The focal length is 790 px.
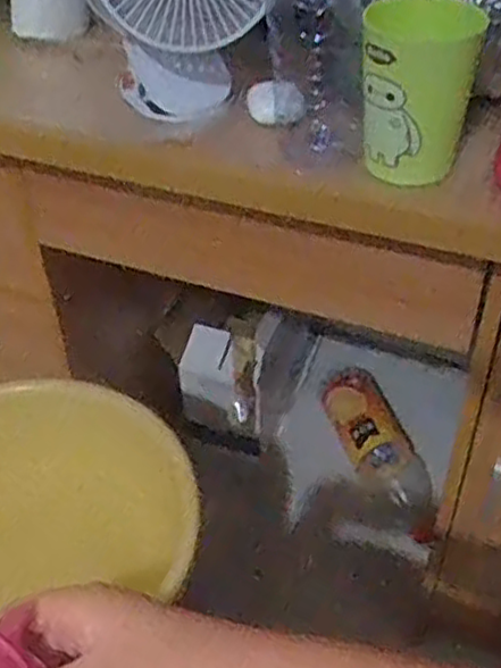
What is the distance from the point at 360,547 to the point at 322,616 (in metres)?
0.140

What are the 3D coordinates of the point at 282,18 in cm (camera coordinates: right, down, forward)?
(2.3, -23.1, 56.8)

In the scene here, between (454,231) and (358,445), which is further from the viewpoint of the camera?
(358,445)

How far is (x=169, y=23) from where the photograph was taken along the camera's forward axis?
58.4 centimetres

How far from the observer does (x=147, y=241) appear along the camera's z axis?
0.763 metres

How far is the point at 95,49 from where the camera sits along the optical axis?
74.0 centimetres

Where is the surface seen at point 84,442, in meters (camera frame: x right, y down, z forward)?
(-0.189, 0.123, 0.903)

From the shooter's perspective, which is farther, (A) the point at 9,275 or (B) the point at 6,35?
(A) the point at 9,275

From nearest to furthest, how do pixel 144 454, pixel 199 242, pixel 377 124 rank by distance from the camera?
pixel 377 124
pixel 199 242
pixel 144 454

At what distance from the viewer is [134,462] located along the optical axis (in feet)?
2.997

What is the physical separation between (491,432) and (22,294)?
55.8cm

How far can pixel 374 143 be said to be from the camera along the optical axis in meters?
0.573

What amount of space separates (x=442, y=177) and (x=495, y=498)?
1.387 ft

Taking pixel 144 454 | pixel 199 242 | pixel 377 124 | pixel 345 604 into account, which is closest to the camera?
pixel 377 124

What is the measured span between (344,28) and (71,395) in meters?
0.528

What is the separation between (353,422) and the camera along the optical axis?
50.67 inches

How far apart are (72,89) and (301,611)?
897mm

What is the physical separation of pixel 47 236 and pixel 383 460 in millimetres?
701

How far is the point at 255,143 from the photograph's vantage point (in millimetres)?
621

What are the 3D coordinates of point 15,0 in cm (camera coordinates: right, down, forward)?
(-24.1, -34.2, 79.4)

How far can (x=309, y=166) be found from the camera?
0.606 metres

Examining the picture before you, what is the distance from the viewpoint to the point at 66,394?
89.3cm

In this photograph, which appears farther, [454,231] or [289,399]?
[289,399]
